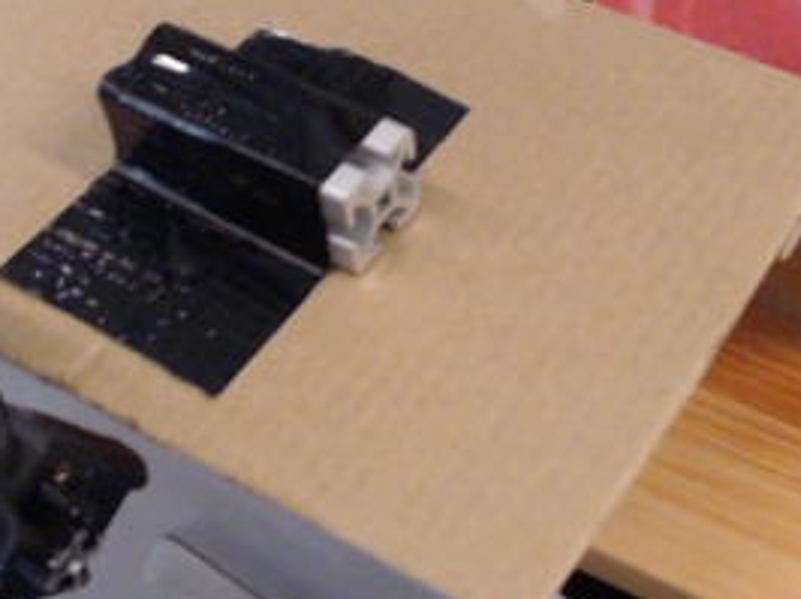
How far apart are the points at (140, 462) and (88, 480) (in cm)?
2.5
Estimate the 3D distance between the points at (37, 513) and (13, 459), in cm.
0.9
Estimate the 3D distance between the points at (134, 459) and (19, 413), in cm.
3.2
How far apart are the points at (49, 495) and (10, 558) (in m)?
0.012
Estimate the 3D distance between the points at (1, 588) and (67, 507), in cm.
1.6
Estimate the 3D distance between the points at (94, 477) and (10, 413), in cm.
1.9
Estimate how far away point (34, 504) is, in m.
0.288
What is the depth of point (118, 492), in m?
0.330
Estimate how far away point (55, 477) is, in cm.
29.3
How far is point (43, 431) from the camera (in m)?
0.293
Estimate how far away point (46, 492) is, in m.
0.293
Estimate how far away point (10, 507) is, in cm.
28.6
